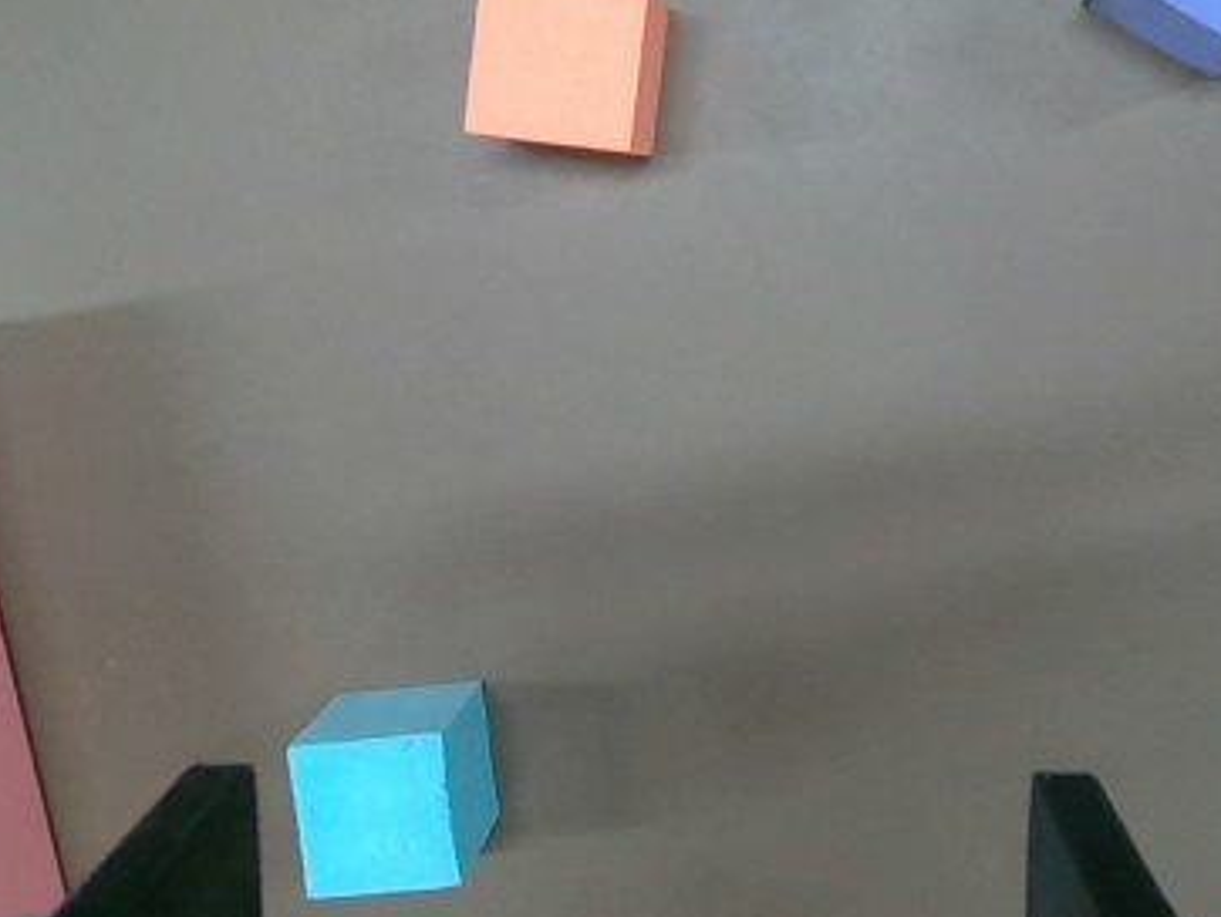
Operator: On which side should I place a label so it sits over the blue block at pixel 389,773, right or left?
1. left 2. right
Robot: 1.
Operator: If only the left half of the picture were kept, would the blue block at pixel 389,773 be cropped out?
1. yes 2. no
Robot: 2.
